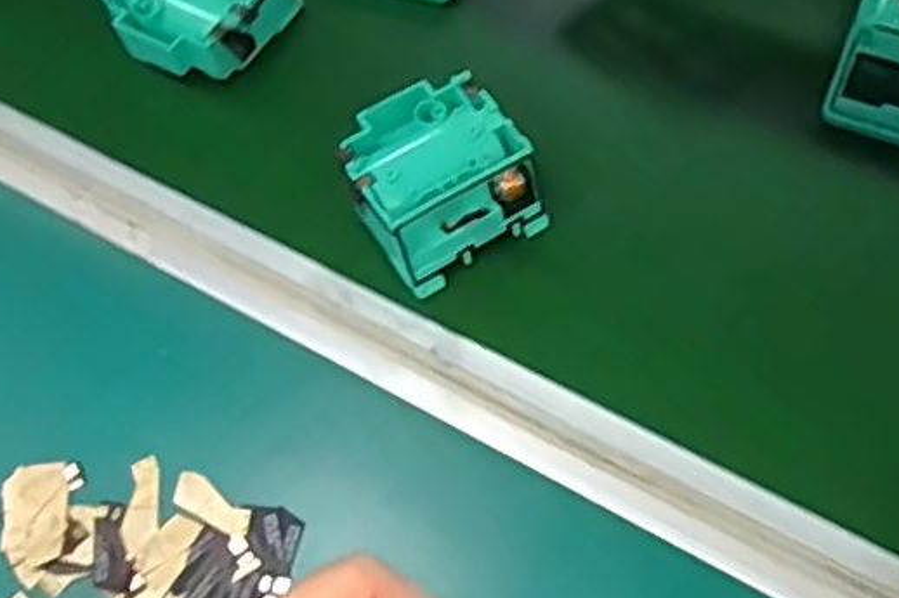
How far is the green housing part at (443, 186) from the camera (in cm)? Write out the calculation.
Endpoints: (377, 102), (469, 262)
Real size: about 8.6 cm
Size in pixels = sqrt((469 - 377)^2 + (262 - 102)^2) = 185 px
Focal length: about 980 px
Depth = focal length * real size / size in pixels = 980 * 8.6 / 185 = 45.6 cm
